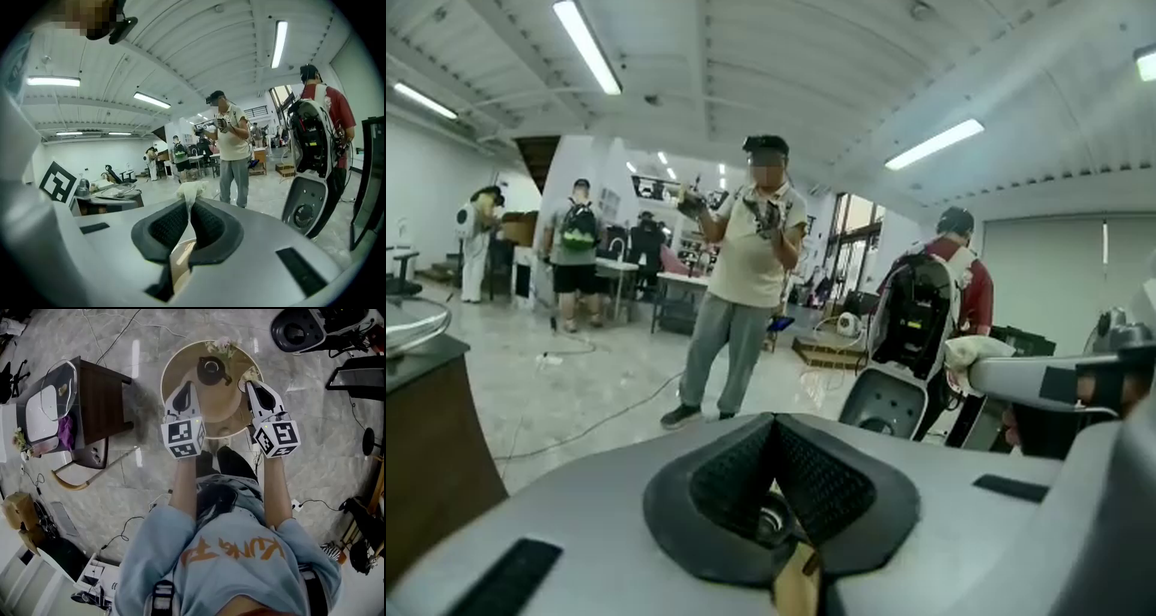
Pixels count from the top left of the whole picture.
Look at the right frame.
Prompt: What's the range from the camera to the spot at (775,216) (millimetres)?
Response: about 793 millimetres

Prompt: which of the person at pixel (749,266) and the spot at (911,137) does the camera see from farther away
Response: the spot at (911,137)

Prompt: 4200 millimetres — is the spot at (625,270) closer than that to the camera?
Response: yes

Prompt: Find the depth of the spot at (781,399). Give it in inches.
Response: about 74 inches

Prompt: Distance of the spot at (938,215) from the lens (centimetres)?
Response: about 307 centimetres

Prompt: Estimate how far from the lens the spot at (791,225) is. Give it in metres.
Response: about 1.04 metres

